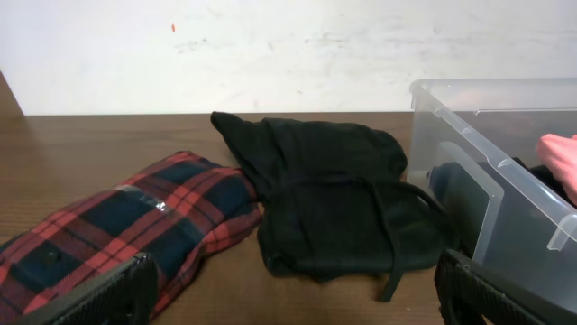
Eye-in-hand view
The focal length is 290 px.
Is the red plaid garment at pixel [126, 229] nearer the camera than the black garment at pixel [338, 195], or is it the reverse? the red plaid garment
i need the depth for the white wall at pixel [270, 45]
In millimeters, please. The white wall at pixel [270, 45] sits about 540 mm away.
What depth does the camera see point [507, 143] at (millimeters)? About 397 mm from the camera.
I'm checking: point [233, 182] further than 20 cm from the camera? Yes.
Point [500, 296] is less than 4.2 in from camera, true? Yes.
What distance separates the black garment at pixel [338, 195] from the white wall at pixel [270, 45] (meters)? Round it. Roughly 0.36 m in a straight line.
